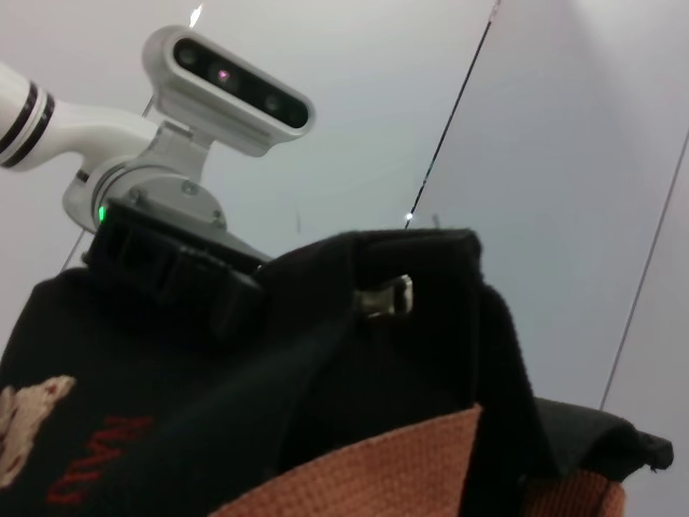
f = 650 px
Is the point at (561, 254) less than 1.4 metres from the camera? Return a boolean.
true

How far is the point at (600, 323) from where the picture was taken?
Along the camera's viewing axis, the point at (600, 323) is 0.691 metres out.

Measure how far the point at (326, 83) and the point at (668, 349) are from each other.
The point at (668, 349) lies at a distance from the point at (326, 83) of about 0.567 metres.

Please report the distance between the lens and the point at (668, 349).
The point at (668, 349) has a depth from the camera of 0.623 metres.

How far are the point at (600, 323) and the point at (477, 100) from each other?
The distance of the point at (600, 323) from the point at (477, 100) is about 0.455 metres.

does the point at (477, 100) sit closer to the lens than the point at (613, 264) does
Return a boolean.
false

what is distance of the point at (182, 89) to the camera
From where the picture was taken, the point at (182, 89) is about 0.325 metres away.

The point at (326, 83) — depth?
The point at (326, 83) appears at a camera distance of 0.933 metres.

